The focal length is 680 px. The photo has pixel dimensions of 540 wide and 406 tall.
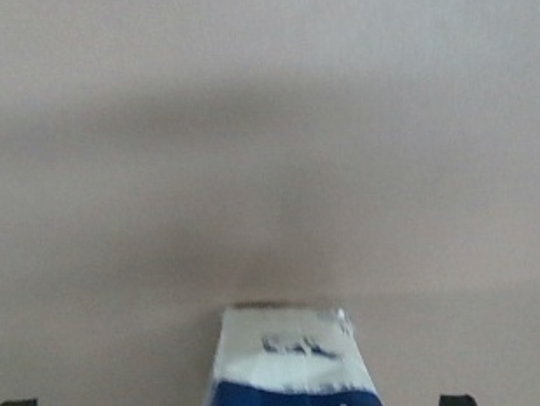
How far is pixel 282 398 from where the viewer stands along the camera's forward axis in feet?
0.884

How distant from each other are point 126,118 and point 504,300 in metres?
0.237

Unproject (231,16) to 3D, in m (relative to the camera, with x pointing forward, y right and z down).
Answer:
(0.360, -0.021, -0.101)

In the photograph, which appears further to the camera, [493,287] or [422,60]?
[493,287]

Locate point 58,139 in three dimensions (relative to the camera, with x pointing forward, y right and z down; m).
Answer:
(0.381, -0.119, -0.036)

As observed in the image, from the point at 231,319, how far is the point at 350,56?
156 millimetres

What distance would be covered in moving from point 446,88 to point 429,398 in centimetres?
18.1

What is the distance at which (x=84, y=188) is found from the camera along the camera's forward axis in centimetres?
38.7

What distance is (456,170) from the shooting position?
37.1 centimetres

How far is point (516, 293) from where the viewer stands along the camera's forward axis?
0.385 m

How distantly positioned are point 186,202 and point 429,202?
13.6cm

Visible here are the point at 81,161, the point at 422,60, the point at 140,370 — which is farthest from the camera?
the point at 140,370

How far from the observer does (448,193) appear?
0.374m

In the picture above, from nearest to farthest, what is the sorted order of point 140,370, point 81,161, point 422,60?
point 422,60 < point 81,161 < point 140,370

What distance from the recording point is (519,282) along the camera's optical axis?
38.3 cm

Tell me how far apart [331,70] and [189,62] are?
0.254 feet

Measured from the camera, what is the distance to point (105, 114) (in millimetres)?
377

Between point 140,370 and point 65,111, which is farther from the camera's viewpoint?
point 140,370

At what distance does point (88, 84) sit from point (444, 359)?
0.256 m

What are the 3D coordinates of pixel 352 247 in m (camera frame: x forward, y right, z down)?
(0.385, 0.047, 0.025)

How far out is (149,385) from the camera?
16.19 inches

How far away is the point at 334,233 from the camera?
38.4cm

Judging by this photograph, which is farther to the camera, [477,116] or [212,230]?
[212,230]
